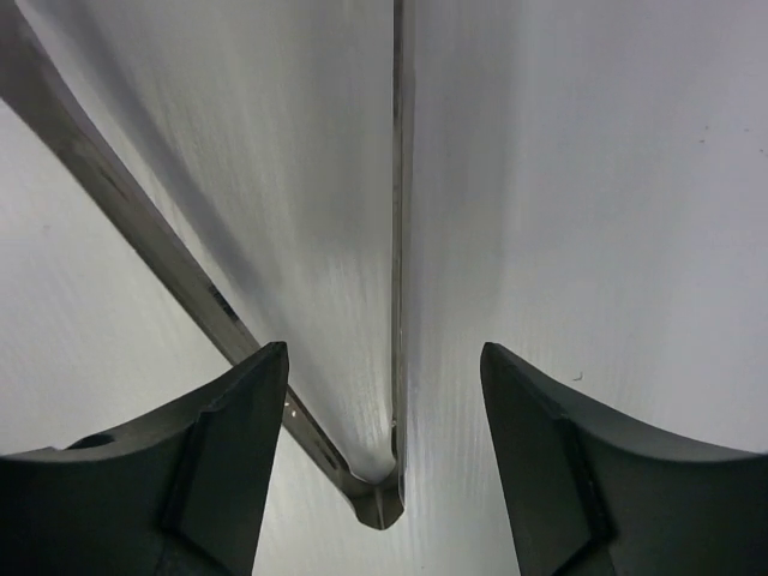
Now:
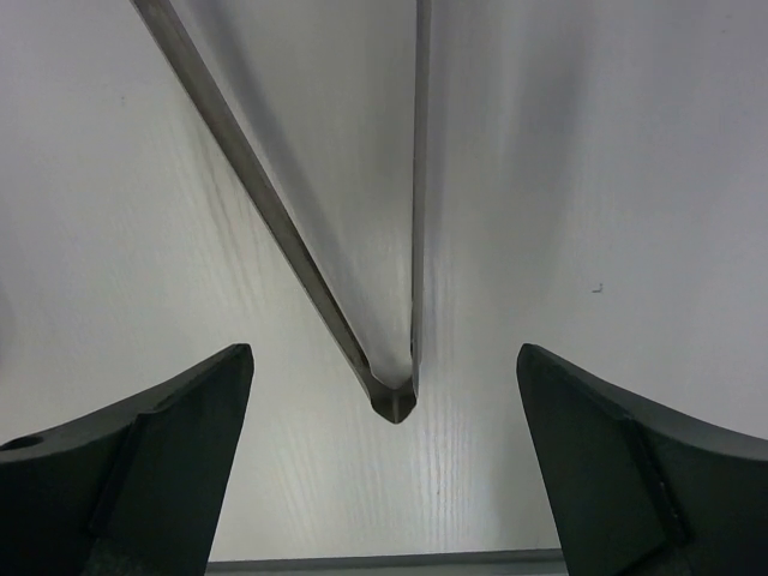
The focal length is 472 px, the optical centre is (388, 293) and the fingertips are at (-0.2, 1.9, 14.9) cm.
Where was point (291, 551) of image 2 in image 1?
out of view
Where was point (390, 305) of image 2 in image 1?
[368, 410]
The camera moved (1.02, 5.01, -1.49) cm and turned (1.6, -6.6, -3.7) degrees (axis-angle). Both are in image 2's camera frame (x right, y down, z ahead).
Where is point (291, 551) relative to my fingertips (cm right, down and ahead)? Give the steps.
Same point in image 1: out of view, so can't triangulate
Estimated depth: about 30.3 cm
Right of the camera: about -6.4 cm
Down from the camera: about 16.8 cm
Offset = (right, down, depth) - fingertips = (-6.4, 16.8, 30.3) - (-0.2, 1.9, 14.9) = (-6.2, 14.9, 15.4) cm
If I closed now, would that point be between the fingertips? no
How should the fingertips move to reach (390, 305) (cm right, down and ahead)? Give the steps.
Same point in image 1: (368, 410)
Lens distortion: small
Without the rotation = (368, 410) rotated by (-1.6, 6.6, 3.7) degrees = (414, 424)
Shift in y = 424 - 305 = 119 px
Pixels from centre = 424 - 293 = 131 px
Depth = (focal length * move down - pixels from centre * move ahead) / shift = (472 * 5.01 - 131 * (-1.49)) / 119 = (2364.72 - (-195.19)) / 119 = 2559.91 / 119 = 21.5 cm
Right of the camera = (x - centre x) * depth / focal length = (390 - 388) * 21.5 / 472 = 0.1 cm
Down from the camera = (y - centre y) * depth / focal length = (305 - 293) * 21.5 / 472 = 0.5 cm
Offset = (right, down, depth) - fingertips = (0.1, 0.5, 21.5) - (-0.2, 1.9, 14.9) = (0.3, -1.4, 6.6) cm
If I closed now, would that point be between the fingertips? no
